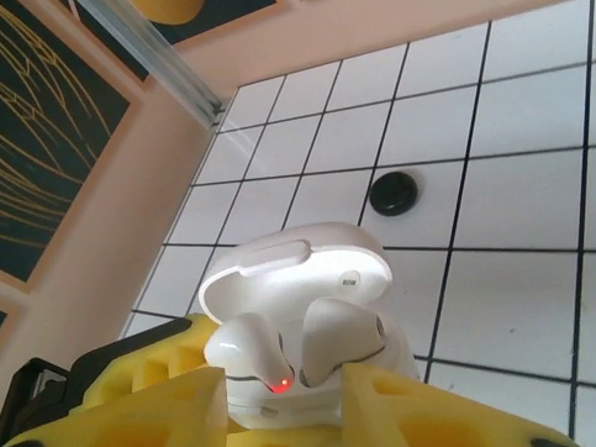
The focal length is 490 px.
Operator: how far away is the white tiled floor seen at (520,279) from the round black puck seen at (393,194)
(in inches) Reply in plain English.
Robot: Somewhere around 5.7 inches.
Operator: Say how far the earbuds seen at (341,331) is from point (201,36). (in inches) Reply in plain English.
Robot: I get 28.1 inches.
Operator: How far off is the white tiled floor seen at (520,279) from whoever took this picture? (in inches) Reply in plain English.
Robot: That's 15.4 inches.
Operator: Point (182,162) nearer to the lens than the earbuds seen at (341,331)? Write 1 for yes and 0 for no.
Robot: 0
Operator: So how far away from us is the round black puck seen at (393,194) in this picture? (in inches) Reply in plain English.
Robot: 19.2 inches or so.
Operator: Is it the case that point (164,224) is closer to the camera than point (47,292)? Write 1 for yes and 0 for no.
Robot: 0
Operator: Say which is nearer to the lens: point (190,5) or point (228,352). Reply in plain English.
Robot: Should be point (228,352).
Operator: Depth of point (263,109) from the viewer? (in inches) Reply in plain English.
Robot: Close to 28.7 inches.
